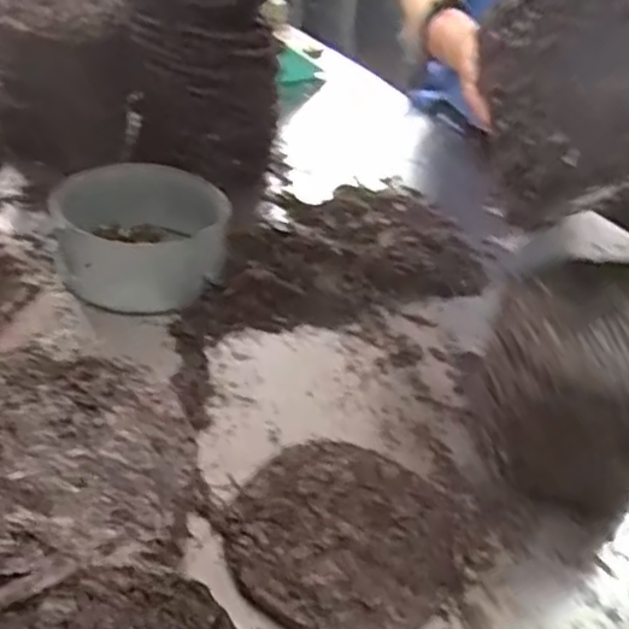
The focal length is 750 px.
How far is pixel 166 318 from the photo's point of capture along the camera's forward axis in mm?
851

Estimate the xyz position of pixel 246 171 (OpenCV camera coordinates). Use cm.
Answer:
(-10.1, -20.7, 112.9)

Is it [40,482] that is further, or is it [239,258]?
[239,258]

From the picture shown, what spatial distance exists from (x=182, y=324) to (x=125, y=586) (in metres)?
0.503

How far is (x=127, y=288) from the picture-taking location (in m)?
0.866

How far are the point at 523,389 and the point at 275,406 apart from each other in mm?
249

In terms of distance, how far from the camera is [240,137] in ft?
3.911

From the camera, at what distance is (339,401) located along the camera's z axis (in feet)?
2.587

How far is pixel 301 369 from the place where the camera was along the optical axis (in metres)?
0.821

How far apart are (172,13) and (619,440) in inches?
30.87

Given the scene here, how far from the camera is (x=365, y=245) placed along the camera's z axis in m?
1.000

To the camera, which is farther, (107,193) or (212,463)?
(107,193)

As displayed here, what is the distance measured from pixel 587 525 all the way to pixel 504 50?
461 mm

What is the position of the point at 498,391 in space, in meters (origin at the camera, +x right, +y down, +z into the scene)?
(0.168, 0.072, 0.688)

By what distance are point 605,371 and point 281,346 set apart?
0.355 metres

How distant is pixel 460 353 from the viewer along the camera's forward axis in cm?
89.3

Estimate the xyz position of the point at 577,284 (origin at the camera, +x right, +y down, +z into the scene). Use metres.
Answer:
(0.252, -0.026, 0.727)

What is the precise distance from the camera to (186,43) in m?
1.046

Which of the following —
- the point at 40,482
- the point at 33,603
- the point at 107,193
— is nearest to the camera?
the point at 33,603

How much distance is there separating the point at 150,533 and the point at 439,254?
64.9 centimetres

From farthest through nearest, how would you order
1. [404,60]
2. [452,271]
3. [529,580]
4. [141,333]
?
[404,60] → [452,271] → [141,333] → [529,580]

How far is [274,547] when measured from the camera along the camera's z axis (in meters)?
0.611

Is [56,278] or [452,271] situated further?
[452,271]
